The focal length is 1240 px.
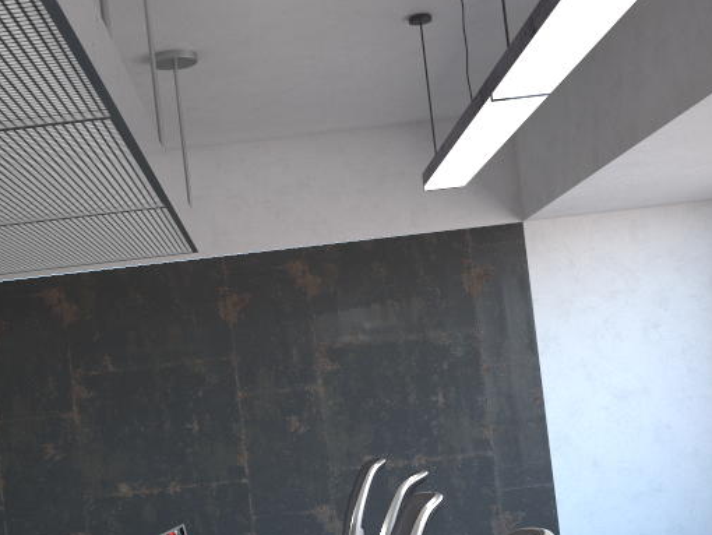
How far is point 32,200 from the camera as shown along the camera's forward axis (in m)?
4.50

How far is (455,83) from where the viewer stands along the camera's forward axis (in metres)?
8.13

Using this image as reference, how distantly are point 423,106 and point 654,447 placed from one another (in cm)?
298

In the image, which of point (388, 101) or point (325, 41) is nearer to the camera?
point (325, 41)

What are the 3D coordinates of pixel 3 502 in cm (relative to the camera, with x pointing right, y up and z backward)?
(-257, -171, -878)

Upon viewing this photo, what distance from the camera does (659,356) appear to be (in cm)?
919

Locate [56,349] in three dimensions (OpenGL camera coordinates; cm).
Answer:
(-219, -60, -891)

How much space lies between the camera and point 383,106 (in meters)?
8.55

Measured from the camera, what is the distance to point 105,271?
354 inches

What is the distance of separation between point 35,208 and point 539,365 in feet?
17.1

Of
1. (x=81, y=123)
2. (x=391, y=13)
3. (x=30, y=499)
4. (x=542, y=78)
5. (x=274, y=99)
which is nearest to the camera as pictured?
(x=81, y=123)

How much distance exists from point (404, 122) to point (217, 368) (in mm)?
2250

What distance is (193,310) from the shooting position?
900cm

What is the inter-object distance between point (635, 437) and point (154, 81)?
17.8 ft

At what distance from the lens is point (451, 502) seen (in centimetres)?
899

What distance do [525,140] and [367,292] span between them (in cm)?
155

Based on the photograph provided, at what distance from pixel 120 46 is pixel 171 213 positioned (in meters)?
1.62

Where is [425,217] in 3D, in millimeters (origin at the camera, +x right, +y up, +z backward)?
(500, 363, -9182)

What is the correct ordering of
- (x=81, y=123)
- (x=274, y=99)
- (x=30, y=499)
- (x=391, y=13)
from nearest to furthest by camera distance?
(x=81, y=123), (x=391, y=13), (x=274, y=99), (x=30, y=499)

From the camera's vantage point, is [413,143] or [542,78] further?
[413,143]

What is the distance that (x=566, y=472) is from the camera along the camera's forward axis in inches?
357

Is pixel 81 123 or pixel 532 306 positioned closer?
pixel 81 123

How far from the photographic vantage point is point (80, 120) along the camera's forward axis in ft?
10.8
